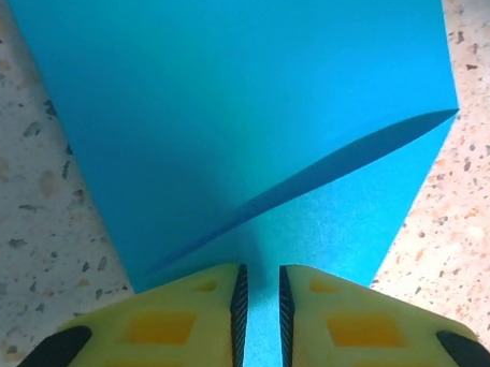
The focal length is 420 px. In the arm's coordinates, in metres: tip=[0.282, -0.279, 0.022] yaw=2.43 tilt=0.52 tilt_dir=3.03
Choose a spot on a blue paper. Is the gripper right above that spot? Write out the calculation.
Blue paper: at (232, 31)
Where the gripper would land: (245, 263)
Offset right in the image ≈ -0.002 m
Offset up in the image ≈ 0.055 m
Image right, in the arm's axes = (cos(yaw), sin(yaw)) = (cos(2.43), sin(2.43)) = (-0.757, 0.653)
Image up, in the arm's axes = (-sin(yaw), cos(yaw)) = (-0.653, -0.757)
Move = offset right × image right + offset up × image up = -0.002 × (-0.757, 0.653) + 0.055 × (-0.653, -0.757) = (-0.034, -0.043) m
New position = tip + move = (0.282, -0.279) + (-0.034, -0.043) = (0.248, -0.322) m
Distance to move = √((-0.034)² + (-0.043)²) = 0.055 m
Lined up (within 0.02 m)? 0.055 ≥ 0.02, so no
